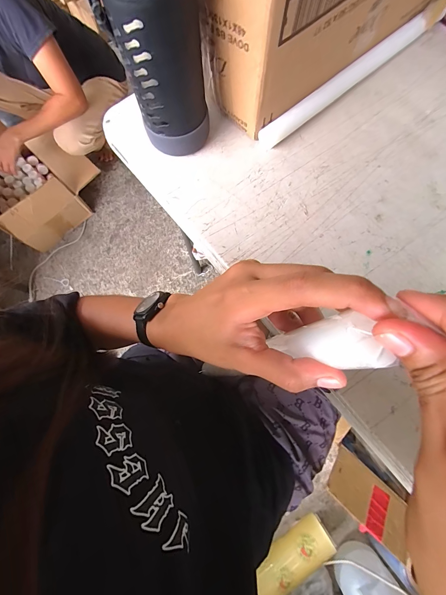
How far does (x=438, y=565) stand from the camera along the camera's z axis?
88 millimetres

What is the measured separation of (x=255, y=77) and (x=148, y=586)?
1.596 ft

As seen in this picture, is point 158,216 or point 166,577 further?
point 158,216

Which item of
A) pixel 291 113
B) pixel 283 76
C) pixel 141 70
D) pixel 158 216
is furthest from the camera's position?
pixel 158 216

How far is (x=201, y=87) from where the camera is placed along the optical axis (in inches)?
13.48

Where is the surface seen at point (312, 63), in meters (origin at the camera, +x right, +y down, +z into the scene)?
(0.124, -0.328, 0.375)

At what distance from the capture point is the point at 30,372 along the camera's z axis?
226 mm

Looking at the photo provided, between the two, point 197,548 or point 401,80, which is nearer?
point 197,548

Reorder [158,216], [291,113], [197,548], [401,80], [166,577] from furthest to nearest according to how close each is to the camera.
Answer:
1. [158,216]
2. [401,80]
3. [291,113]
4. [197,548]
5. [166,577]

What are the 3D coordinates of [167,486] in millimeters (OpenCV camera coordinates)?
(-48, 162, 246)

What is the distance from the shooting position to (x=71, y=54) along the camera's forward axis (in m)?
0.982

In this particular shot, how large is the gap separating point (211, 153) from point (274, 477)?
20.09 inches

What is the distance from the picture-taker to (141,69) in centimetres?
29.5

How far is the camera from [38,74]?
0.890m

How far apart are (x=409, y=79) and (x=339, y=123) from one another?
0.162 m

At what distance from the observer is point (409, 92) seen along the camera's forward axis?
0.461m

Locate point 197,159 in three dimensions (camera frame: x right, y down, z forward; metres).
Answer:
(-0.040, -0.217, 0.425)

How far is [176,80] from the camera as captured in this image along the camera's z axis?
31.0 centimetres

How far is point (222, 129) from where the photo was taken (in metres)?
0.436

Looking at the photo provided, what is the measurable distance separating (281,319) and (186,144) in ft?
1.070

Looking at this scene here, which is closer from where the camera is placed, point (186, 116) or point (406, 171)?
point (186, 116)

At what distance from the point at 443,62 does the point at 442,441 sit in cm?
68.0

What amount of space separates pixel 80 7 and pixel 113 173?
959 mm
